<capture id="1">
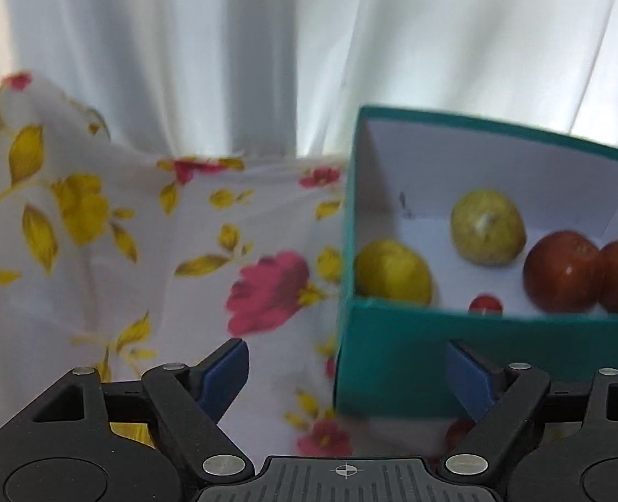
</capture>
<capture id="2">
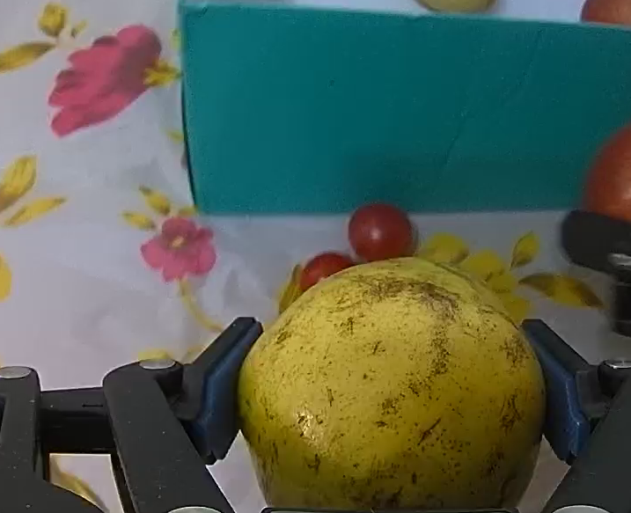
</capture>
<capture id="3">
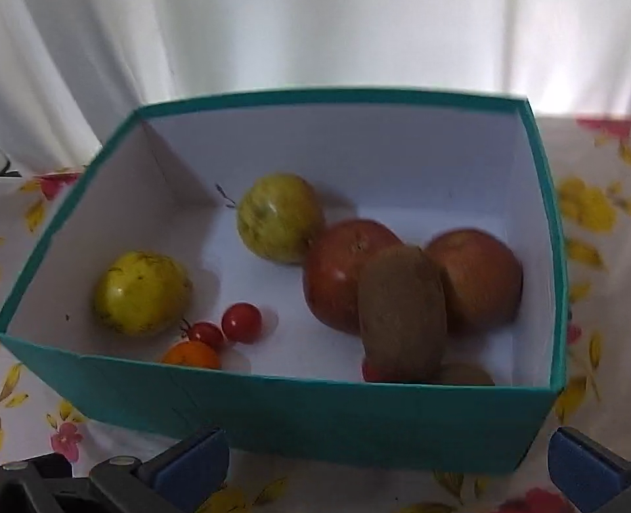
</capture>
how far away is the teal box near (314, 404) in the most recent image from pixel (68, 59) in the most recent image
I'd say 15.9 inches.
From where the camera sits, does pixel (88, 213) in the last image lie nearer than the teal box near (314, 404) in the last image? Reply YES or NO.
NO
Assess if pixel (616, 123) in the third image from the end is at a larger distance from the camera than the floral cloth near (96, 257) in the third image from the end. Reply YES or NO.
YES
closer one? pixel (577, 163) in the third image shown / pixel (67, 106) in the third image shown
pixel (577, 163) in the third image shown
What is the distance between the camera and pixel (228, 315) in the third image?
That's 12.6 inches.
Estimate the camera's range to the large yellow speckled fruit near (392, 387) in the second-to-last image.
About 3.9 inches from the camera.
